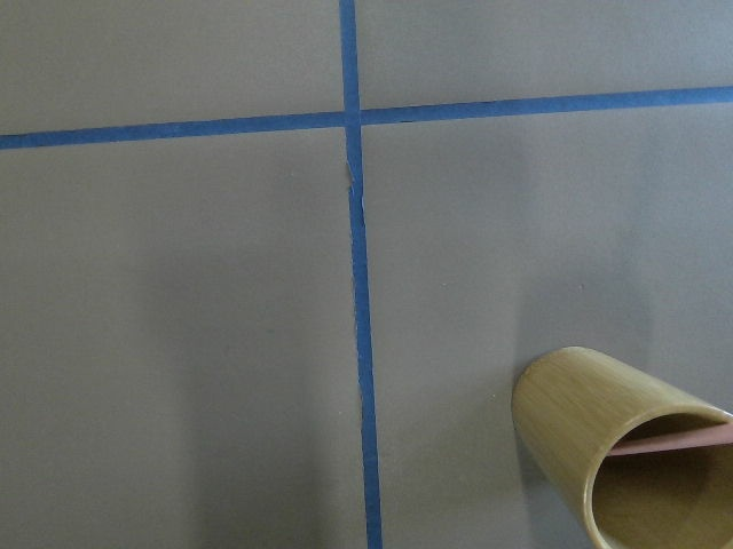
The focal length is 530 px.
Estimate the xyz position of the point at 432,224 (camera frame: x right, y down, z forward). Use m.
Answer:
(0.043, -0.032, 0.350)

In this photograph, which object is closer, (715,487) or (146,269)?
(715,487)

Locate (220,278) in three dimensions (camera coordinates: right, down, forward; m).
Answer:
(-0.099, 0.004, 0.356)

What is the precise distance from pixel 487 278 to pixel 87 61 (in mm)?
304

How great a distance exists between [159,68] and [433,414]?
29.5cm

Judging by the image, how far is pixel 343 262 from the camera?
1.158 feet

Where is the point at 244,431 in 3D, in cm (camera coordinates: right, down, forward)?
(-8.4, 10.8, 35.9)

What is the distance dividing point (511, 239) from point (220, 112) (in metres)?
0.210

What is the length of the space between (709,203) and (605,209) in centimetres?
6.7

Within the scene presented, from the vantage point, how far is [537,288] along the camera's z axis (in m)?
0.349

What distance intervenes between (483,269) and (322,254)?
0.108 m

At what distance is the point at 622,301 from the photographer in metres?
0.348

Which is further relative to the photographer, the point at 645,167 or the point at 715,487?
the point at 645,167

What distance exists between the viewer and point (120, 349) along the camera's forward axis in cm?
36.0

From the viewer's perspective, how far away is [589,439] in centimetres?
23.7

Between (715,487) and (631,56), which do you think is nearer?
(715,487)

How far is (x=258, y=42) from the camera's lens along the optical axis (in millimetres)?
350

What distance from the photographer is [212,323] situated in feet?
1.172

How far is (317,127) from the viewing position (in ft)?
1.151

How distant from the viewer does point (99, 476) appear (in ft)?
1.191

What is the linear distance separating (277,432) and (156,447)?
3.31 inches
